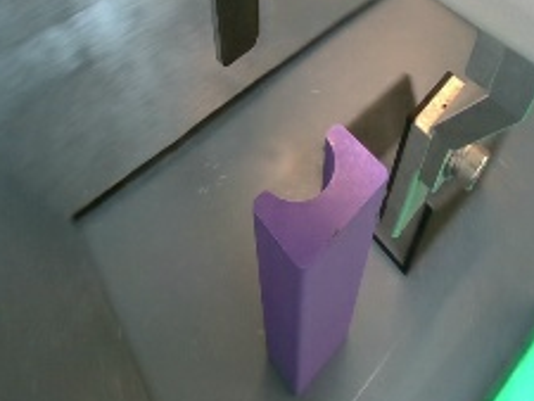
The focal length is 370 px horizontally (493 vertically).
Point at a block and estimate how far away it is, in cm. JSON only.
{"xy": [312, 255], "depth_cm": 15.8}
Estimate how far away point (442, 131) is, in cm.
10.2
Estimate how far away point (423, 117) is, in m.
0.105
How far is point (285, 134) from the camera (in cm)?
39.4
